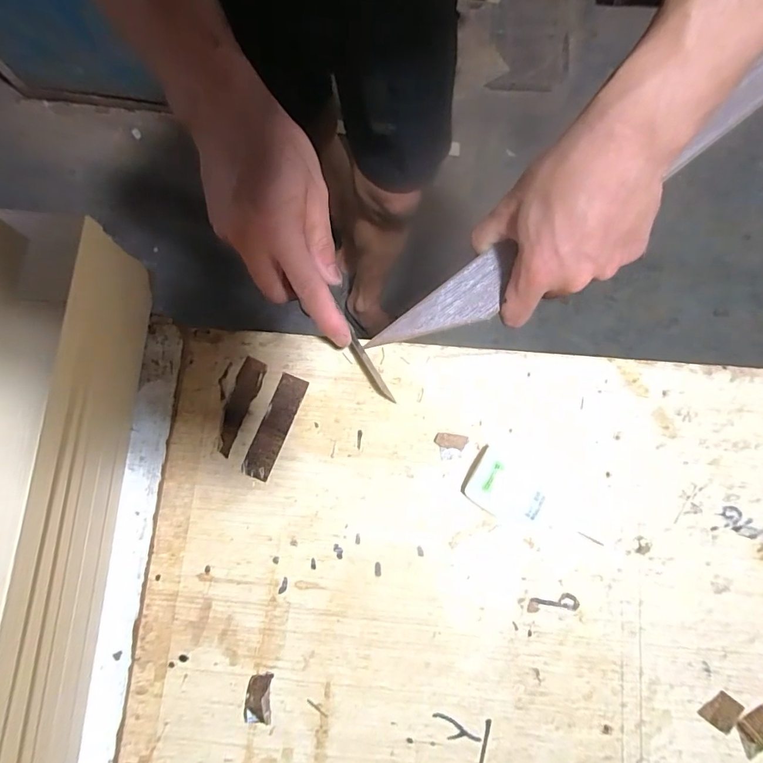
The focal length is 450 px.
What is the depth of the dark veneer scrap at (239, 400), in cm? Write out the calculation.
Edge pixels: (261, 361), (219, 451)
True size ≈ 7.1 cm
Apparent size = sqrt((261 - 219)^2 + (451 - 361)^2) = 99 px
Depth = focal length * true size / apparent size = 450 * 7.1 / 99 = 32.3 cm
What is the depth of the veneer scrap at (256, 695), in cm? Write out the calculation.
Edge pixels: (259, 674), (256, 723)
True size ≈ 3.1 cm
Apparent size = sqrt((259 - 256)^2 + (723 - 674)^2) = 49 px
Depth = focal length * true size / apparent size = 450 * 3.1 / 49 = 28.5 cm
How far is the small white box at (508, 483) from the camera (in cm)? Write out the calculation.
Edge pixels: (470, 467), (541, 513)
True size ≈ 5.6 cm
Apparent size = sqrt((541 - 470)^2 + (513 - 467)^2) = 85 px
Depth = focal length * true size / apparent size = 450 * 5.6 / 85 = 29.6 cm
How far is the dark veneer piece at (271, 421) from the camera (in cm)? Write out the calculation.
Edge pixels: (297, 377), (251, 477)
True size ≈ 7.8 cm
Apparent size = sqrt((297 - 251)^2 + (477 - 377)^2) = 110 px
Depth = focal length * true size / apparent size = 450 * 7.8 / 110 = 31.9 cm
